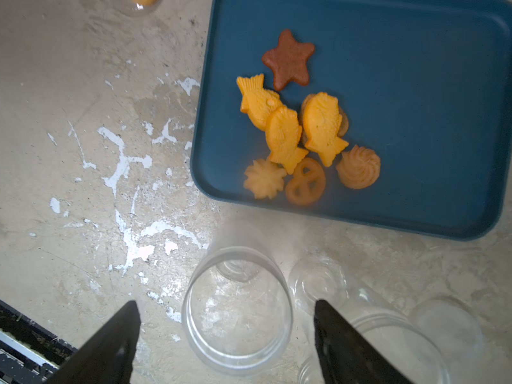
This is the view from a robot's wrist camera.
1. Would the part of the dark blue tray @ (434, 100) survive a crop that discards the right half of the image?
No.
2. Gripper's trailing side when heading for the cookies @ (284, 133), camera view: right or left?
Left.
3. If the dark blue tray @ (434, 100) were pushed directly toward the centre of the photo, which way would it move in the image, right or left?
Left.
